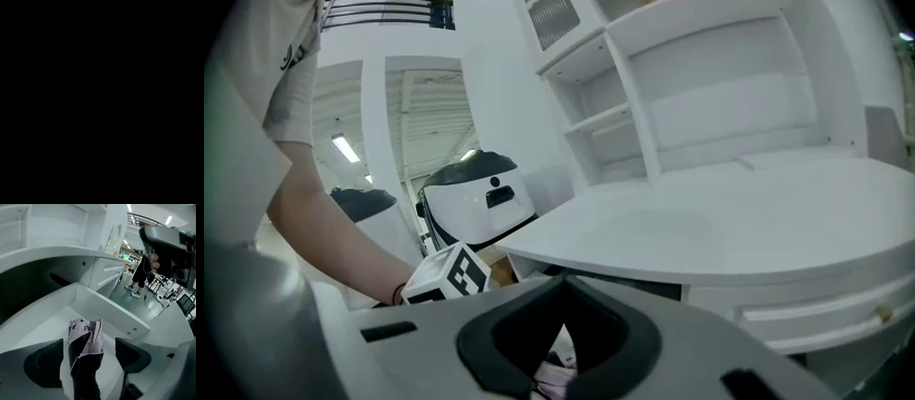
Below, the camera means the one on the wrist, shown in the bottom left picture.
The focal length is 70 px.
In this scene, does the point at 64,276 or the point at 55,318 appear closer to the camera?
the point at 55,318

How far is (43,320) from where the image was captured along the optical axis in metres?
0.172

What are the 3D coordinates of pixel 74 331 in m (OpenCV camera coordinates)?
(-0.046, 0.060, 0.119)

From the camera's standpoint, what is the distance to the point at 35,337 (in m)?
0.133

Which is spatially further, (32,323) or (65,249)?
(32,323)

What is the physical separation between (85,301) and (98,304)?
58mm

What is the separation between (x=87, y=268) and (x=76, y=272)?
0.056 m

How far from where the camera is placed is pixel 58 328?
18.1 centimetres

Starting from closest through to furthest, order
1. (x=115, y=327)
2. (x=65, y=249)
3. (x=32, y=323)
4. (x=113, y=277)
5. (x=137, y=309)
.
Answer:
(x=65, y=249) → (x=32, y=323) → (x=115, y=327) → (x=113, y=277) → (x=137, y=309)

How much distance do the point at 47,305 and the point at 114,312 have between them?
0.714 feet

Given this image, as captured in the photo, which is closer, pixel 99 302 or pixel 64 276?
pixel 99 302

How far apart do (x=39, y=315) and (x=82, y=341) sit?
16.6 centimetres

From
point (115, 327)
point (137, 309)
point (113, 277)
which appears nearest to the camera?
point (115, 327)

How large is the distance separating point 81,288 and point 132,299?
1714mm

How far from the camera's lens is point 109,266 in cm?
31.1

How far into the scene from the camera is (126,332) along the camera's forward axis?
0.222m

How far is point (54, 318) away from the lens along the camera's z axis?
0.659 ft

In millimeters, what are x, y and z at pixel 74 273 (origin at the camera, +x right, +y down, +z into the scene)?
(-99, -123, 259)

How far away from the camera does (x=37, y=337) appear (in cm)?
13.6

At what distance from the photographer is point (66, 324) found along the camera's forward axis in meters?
0.200

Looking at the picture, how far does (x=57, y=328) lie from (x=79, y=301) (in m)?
0.145

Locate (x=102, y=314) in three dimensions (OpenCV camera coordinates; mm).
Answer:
(18, 47, 244)

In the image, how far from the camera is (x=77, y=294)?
0.274 meters
